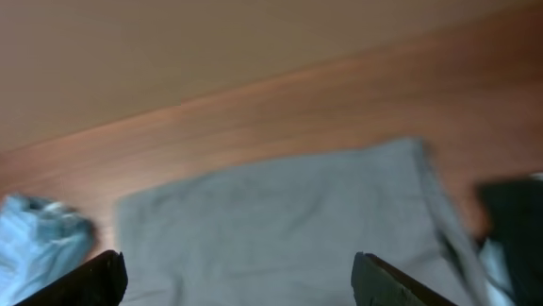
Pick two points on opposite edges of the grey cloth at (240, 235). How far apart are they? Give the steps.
Actual size ≈ 52.8 cm
Endpoints: (116, 239), (464, 229)
Size in the image = sqrt((464 - 116)^2 + (239 - 229)^2) = 348 px
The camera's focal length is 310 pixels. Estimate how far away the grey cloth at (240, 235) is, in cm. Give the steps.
Distance = focal length * actual size / size in the image = 310 * 52.8 / 348 = 47.0 cm
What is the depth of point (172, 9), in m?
0.422
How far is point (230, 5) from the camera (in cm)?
42.1
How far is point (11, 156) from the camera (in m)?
0.747
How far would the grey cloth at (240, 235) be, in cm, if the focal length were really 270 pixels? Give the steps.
Distance = focal length * actual size / size in the image = 270 * 52.8 / 348 = 41.0 cm
